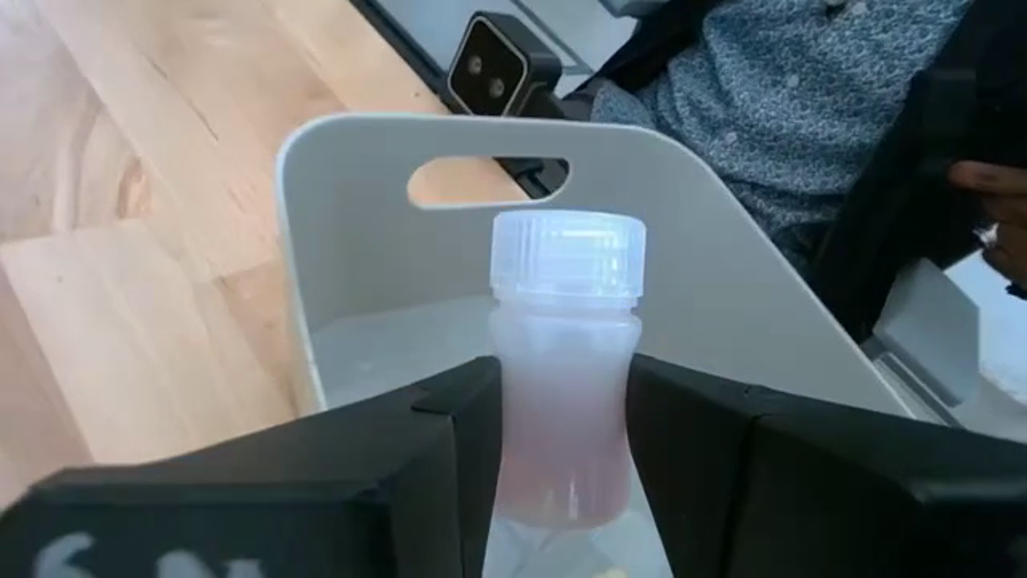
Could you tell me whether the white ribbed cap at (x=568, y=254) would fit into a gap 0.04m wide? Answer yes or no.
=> yes
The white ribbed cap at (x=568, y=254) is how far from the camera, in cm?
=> Estimated at 9.2cm.
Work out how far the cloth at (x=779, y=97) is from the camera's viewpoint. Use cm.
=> It's 54.8cm away.
